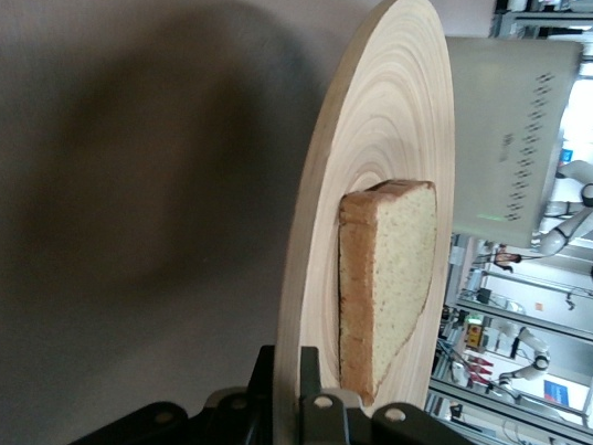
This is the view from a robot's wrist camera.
From this vantage point, how far off is the surface at x=273, y=242, in centimeters? No need to be exact.
=> 29 centimetres
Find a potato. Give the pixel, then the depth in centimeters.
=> This photo doesn't show any potato.
Work out how far the plate at x=374, y=123 is from the camera's viewpoint. In centimeters, please. No need to be exact.
=> 22 centimetres
